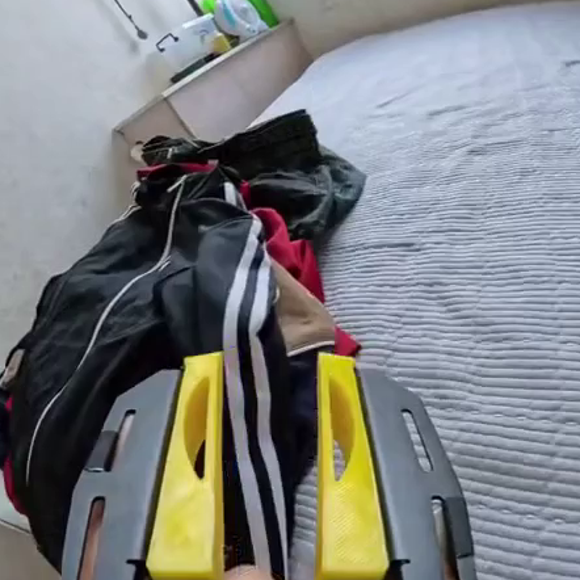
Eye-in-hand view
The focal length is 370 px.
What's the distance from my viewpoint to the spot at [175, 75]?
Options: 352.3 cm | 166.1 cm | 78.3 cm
166.1 cm

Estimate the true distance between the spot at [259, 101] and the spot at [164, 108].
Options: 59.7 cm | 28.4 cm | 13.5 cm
59.7 cm

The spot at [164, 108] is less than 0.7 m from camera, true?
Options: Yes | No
No

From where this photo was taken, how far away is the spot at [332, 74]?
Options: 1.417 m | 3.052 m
1.417 m

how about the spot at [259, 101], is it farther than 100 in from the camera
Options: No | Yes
No

